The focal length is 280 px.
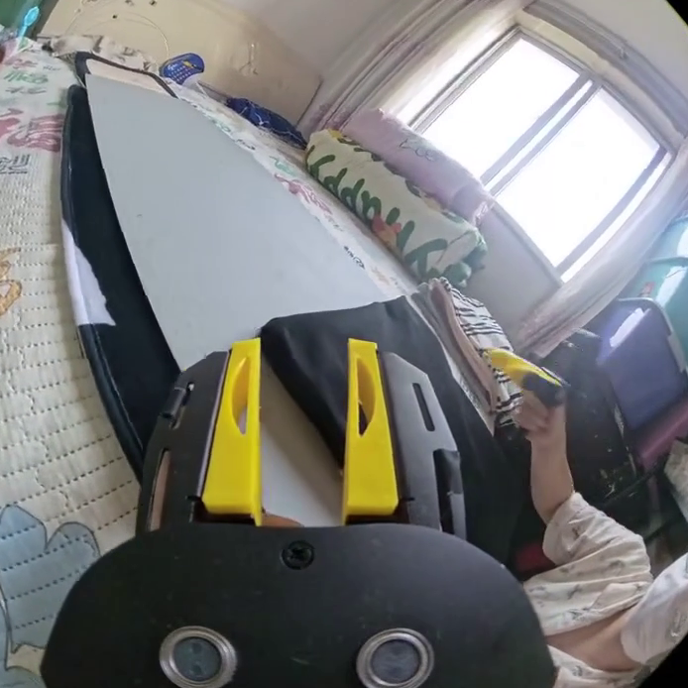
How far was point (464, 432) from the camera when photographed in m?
0.528

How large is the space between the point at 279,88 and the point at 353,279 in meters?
3.152

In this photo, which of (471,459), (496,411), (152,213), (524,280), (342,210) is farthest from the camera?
(524,280)

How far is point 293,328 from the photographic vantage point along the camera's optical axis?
372mm

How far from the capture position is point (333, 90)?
236.4 centimetres

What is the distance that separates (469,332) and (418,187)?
1.086 m

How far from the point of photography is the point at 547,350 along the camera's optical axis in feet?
5.878

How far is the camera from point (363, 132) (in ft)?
5.992

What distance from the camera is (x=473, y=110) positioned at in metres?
2.229

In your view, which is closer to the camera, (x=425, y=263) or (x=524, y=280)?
(x=425, y=263)

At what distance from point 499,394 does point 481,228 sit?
1.780 m

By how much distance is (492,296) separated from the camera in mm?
2247

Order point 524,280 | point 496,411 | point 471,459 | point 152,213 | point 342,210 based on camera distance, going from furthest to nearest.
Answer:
1. point 524,280
2. point 342,210
3. point 496,411
4. point 471,459
5. point 152,213

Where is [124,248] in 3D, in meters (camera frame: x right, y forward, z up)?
(-0.284, 0.279, 0.126)

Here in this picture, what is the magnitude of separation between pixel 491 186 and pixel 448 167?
3.928ft

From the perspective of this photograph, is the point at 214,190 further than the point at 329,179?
No

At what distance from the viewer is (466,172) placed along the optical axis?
1.542 m

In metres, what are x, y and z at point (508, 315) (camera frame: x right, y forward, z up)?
(1.406, 2.179, 0.228)

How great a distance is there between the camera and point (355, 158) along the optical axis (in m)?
1.679

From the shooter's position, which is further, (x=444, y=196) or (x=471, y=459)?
(x=444, y=196)

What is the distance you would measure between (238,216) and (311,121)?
3.075 m

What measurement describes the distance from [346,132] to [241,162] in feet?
5.186

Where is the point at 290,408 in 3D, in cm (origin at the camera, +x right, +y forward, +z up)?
(-6.2, 32.5, -7.8)
